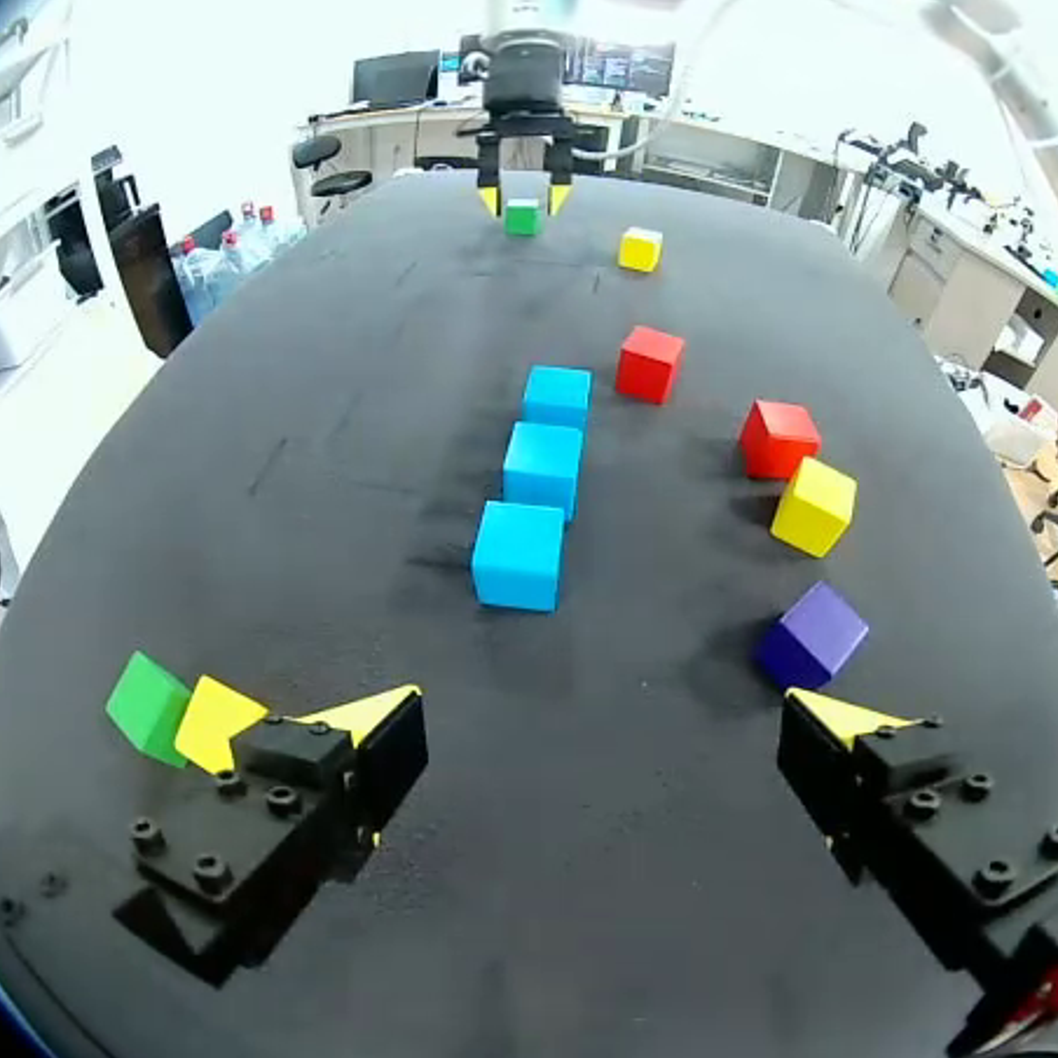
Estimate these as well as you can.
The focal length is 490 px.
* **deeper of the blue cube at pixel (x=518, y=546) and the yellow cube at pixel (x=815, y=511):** yellow cube
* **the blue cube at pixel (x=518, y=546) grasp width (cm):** 3.2
